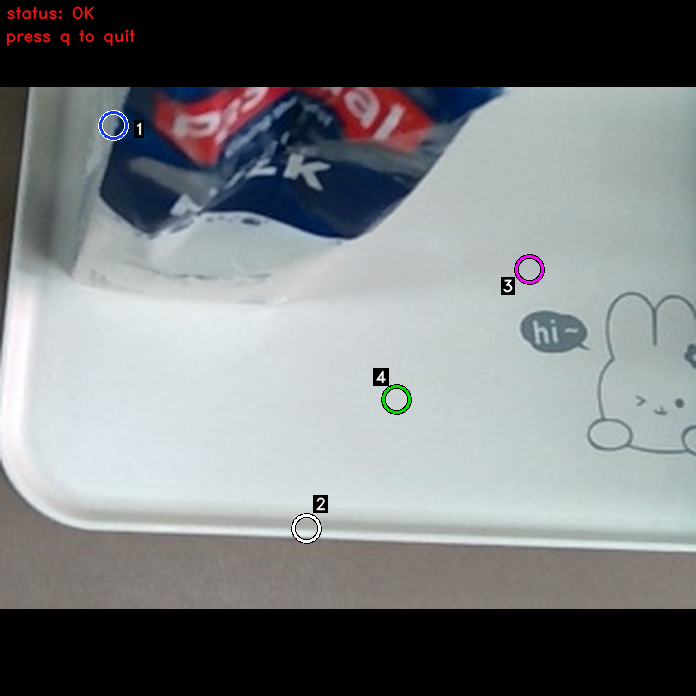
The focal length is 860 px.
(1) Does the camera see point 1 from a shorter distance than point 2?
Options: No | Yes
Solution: Yes
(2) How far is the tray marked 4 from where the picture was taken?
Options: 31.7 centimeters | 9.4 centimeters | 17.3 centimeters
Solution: 31.7 centimeters
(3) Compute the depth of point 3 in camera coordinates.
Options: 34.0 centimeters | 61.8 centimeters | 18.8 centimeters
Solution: 34.0 centimeters
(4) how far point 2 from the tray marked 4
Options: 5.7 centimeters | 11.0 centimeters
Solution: 5.7 centimeters
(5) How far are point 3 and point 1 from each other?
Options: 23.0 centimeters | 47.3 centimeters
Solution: 23.0 centimeters
